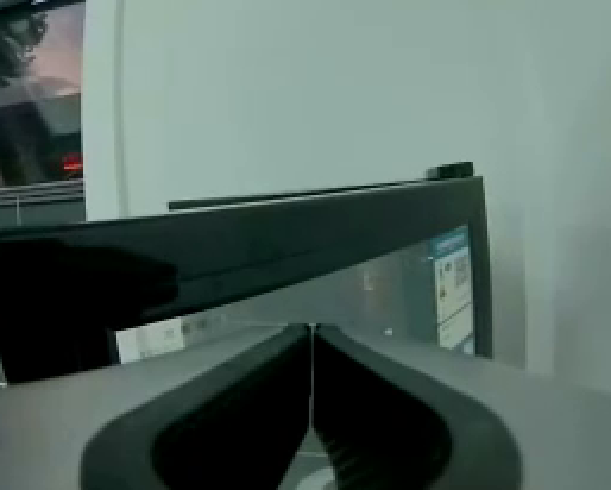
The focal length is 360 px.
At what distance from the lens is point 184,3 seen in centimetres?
72.6

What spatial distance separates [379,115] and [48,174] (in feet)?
3.651

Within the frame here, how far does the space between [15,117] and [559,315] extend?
5.765ft

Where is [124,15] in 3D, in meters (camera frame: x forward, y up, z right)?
(0.732, 0.559, -0.475)

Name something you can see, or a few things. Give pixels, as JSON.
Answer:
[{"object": "door", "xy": [269, 267]}]

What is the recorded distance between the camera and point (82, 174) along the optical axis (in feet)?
3.536

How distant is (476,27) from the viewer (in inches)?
28.30

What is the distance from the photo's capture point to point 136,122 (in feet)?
2.563

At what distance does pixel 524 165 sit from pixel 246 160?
63.7cm

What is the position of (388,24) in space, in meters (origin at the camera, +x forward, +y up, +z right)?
(0.730, 0.517, 0.201)

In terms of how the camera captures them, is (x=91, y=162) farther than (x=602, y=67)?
Yes

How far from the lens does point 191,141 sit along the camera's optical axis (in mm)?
786

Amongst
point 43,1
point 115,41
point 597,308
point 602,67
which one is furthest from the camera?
point 43,1

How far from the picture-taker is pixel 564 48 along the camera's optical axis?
51.7 cm

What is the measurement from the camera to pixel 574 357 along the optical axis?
67.6 cm

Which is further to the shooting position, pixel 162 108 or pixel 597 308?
pixel 162 108

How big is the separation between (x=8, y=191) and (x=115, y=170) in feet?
2.168

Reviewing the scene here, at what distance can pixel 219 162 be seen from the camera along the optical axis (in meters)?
0.794
